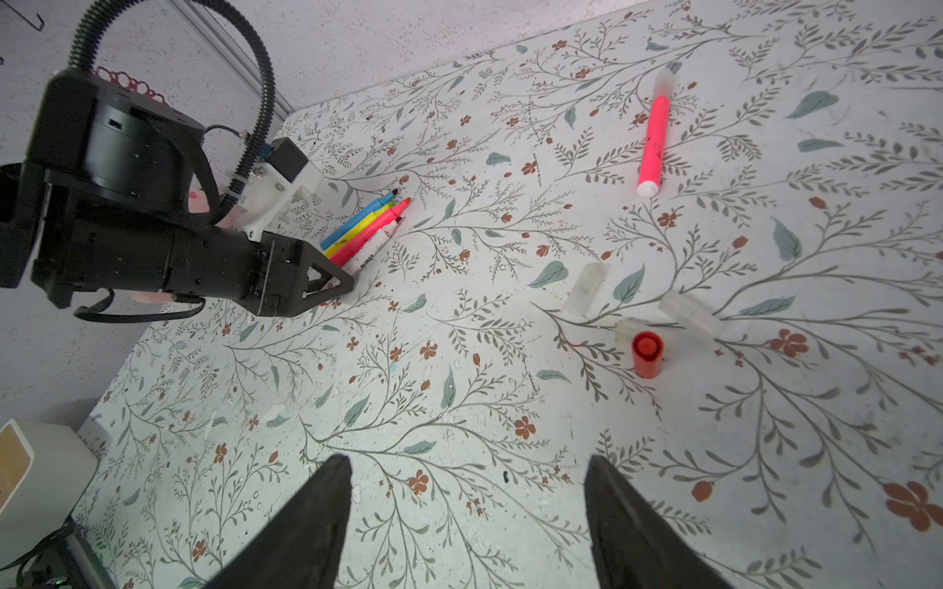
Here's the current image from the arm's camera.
Measured left/right from the fingertips, the red cap seen at <646, 344> sits 10.3 centimeters right.
Of the pink pen seen at <653, 156> and the yellow pen seen at <368, 219>, the manipulator's fingertips sit nearer to the pink pen.
Seen from the camera, the red cap seen at <646, 344> lies at a depth of 18.7 centimeters.
